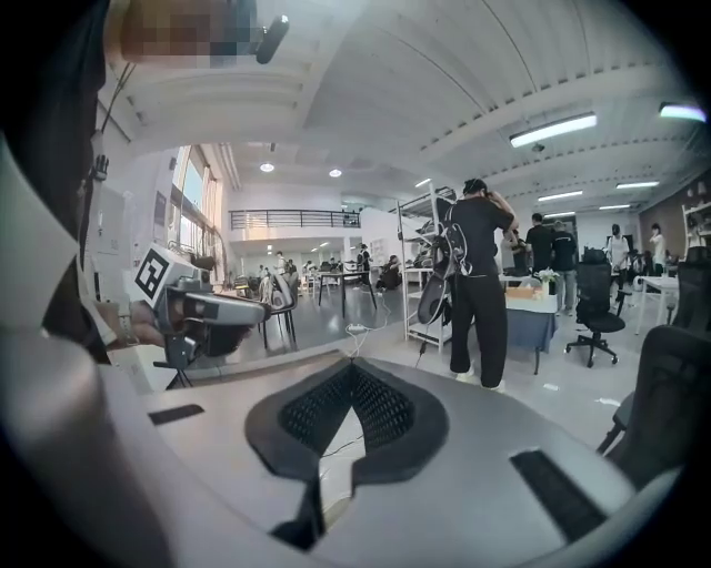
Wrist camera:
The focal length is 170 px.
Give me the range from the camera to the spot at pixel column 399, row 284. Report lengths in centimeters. 523.2cm.
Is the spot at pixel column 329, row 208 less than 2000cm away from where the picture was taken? Yep.
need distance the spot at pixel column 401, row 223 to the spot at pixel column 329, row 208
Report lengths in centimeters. 576.4cm.
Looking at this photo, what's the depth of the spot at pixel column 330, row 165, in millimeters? 5658mm.
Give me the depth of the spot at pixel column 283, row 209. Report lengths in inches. 250.2in.
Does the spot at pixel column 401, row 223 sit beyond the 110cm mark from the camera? Yep.
